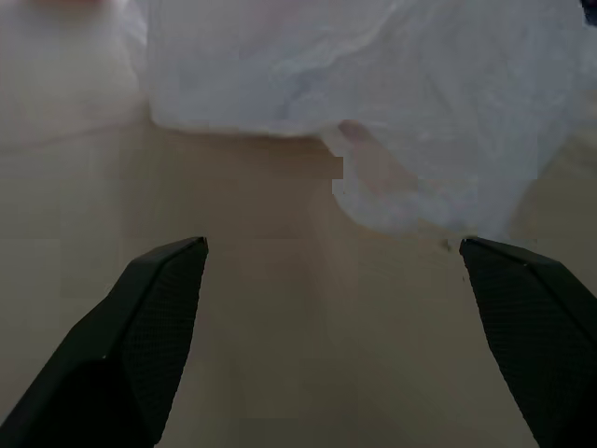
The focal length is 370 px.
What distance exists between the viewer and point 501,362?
8.3 cm

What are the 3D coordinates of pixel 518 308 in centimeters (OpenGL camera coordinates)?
(4.5, -1.7, -7.5)

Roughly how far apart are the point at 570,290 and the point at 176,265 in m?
0.077

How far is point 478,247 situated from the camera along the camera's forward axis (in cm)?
9.3

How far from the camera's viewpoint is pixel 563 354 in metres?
0.063

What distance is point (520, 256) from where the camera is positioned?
0.079 meters

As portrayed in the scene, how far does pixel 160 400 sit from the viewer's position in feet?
0.226

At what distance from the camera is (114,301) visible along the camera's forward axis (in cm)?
6.4

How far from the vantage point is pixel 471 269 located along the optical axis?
0.320 feet

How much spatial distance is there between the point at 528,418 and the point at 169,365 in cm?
7.2

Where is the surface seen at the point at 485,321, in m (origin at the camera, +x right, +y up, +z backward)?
(0.046, -0.023, -0.091)

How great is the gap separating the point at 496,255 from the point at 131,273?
0.079 metres

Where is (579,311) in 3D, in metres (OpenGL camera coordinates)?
(0.048, -0.015, -0.063)

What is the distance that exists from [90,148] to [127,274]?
0.148m

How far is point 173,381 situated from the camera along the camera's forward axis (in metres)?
0.076

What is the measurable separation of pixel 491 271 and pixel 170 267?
0.237 ft

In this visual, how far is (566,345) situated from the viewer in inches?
2.45
